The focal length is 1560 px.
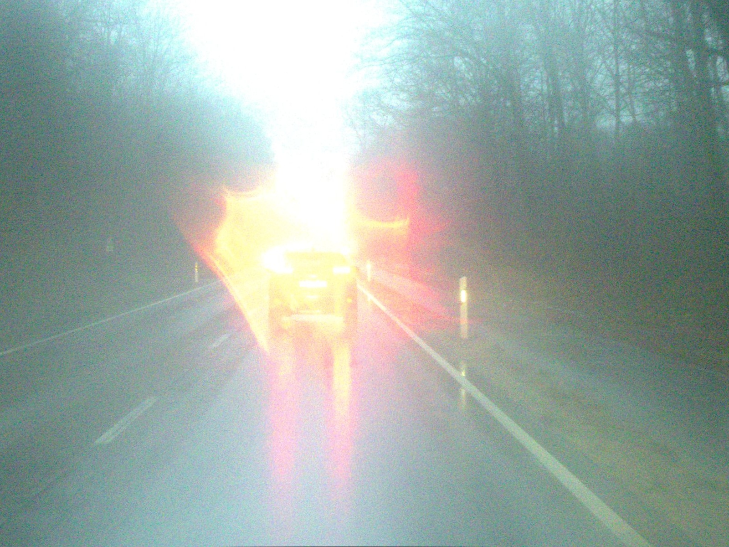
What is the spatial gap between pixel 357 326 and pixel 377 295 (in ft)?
2.27

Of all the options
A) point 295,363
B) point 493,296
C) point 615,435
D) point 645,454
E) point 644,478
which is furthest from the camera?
point 295,363

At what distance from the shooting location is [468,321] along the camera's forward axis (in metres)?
26.9

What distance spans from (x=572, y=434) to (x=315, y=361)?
53.6ft

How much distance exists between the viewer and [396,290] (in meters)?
29.5

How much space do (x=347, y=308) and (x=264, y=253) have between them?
1.87 m

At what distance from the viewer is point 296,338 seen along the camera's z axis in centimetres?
2952

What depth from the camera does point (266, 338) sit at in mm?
29513

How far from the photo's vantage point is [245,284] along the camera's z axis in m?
29.4

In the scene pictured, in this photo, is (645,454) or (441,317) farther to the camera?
(441,317)

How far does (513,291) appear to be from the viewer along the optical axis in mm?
27012

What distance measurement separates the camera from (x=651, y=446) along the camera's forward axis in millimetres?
13132

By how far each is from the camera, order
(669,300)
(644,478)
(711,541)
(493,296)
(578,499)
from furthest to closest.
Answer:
(669,300) > (493,296) > (644,478) > (578,499) > (711,541)

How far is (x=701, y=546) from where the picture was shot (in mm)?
8412

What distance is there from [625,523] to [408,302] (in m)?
20.8

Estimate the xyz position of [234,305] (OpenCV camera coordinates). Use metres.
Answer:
(-2.44, 0.59, 29.38)

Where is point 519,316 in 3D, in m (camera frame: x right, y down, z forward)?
(2.66, 0.74, 26.87)

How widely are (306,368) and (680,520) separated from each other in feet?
66.9

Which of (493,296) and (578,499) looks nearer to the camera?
(578,499)

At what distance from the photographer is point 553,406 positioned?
51.3ft

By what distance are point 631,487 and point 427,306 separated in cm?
1615

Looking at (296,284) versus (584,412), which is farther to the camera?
(296,284)

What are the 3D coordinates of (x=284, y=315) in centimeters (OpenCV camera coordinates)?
(-150, 78, 2951)
